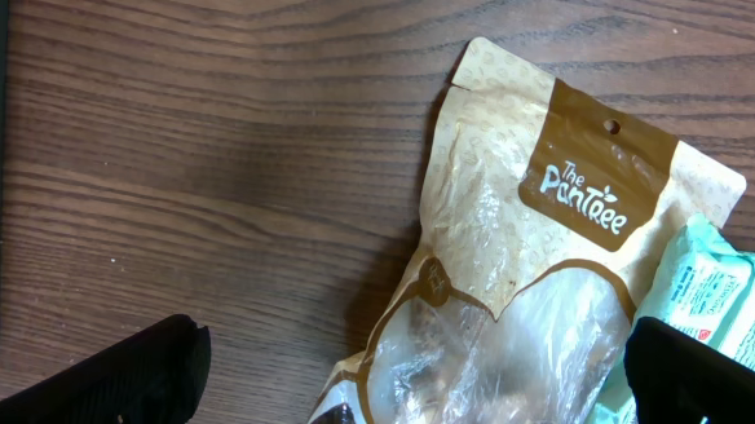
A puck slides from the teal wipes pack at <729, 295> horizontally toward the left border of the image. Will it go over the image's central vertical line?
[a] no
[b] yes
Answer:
b
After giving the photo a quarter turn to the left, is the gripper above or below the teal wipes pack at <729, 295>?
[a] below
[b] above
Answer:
a
